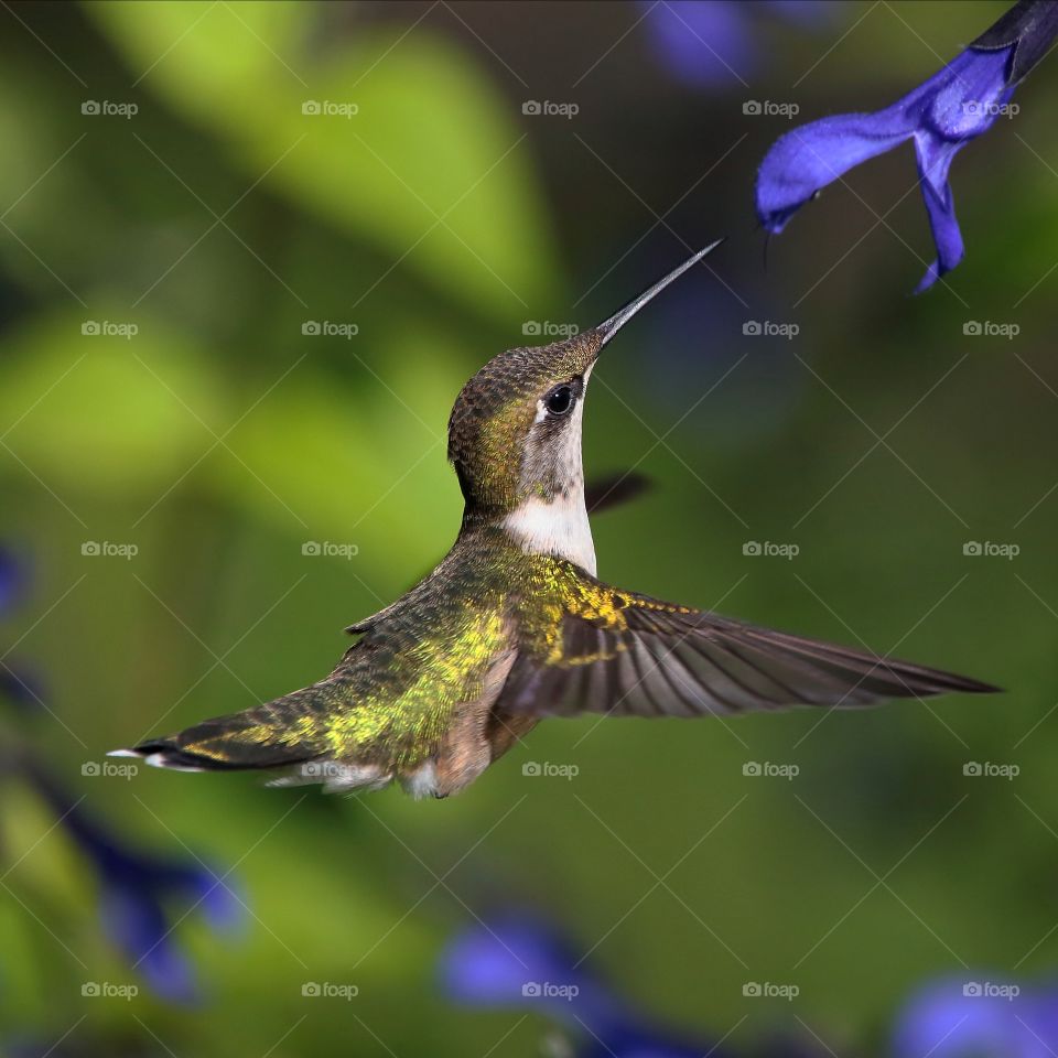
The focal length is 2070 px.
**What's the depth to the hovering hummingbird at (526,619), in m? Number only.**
0.207

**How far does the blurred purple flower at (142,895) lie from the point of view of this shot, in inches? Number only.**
10.4

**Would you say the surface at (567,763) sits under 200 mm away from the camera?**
No

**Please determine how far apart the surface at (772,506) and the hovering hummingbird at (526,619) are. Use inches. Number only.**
5.1

